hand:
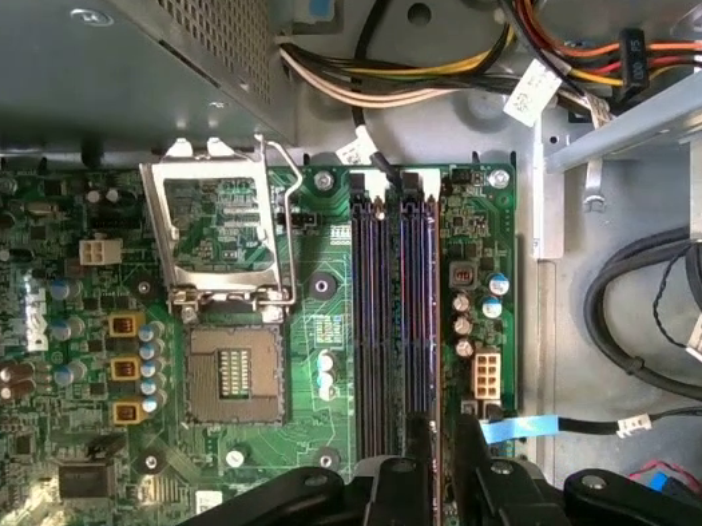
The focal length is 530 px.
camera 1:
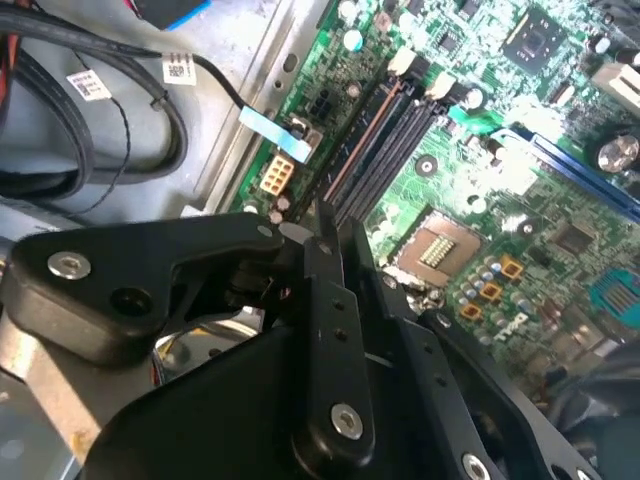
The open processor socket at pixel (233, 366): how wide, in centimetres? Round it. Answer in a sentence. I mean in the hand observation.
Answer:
That'd be about 4 cm.
